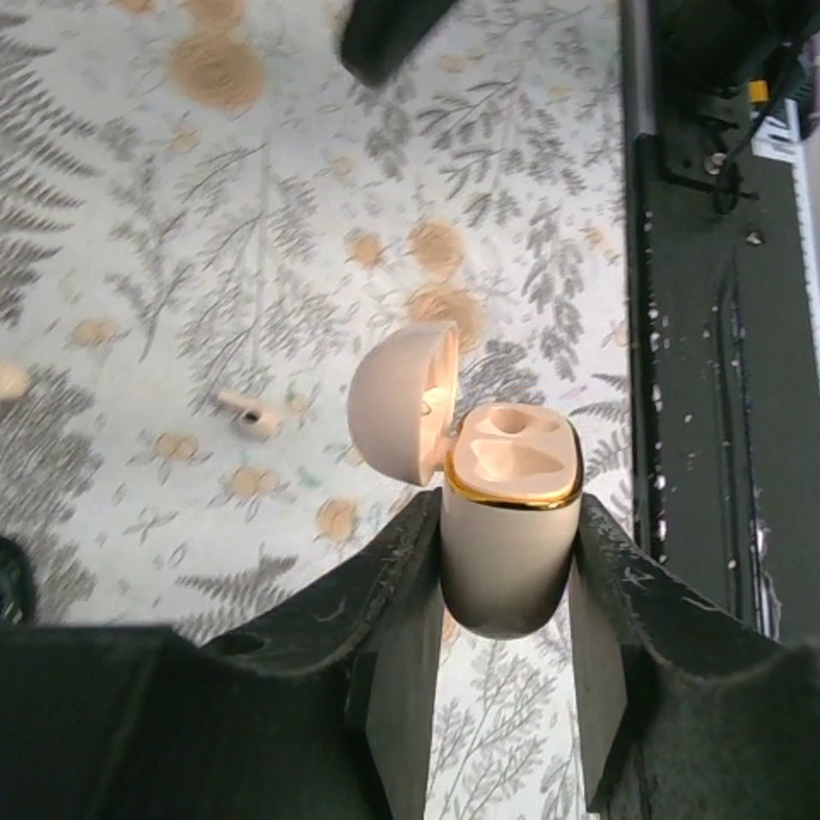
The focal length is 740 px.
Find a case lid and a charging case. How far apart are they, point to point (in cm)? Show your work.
Case lid: at (404, 380), depth ≈ 11.2 cm
Charging case: at (509, 460), depth ≈ 11.5 cm
Offset in the image plane ≈ 2.0 cm
Depth offset = 11.5 − 11.2 = 0.3 cm
Total distance = √(offset in the image plane² + depth offset²) = √(2.0² + 0.3²) = 2.0 cm
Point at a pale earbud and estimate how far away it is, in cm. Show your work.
Pixel: (258, 422)
Edges: (226, 391), (270, 436)
Apparent size = √((270 − 226)² + (436 − 391)²) = 63 px
Physical size ≈ 2.9 cm
Depth = focal length × physical size / apparent size = 740 × 2.9 / 63 = 34.1 cm
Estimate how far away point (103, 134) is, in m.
0.345
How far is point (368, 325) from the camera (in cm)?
36.8
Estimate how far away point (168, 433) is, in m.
0.322
